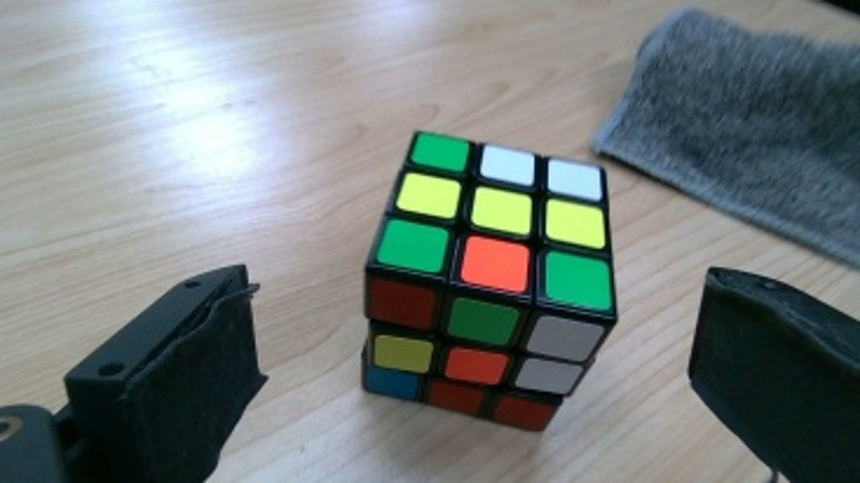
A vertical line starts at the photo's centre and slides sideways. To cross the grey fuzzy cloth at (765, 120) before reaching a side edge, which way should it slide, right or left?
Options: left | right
right
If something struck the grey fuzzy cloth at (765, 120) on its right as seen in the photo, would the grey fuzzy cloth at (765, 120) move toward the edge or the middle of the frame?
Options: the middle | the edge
the middle
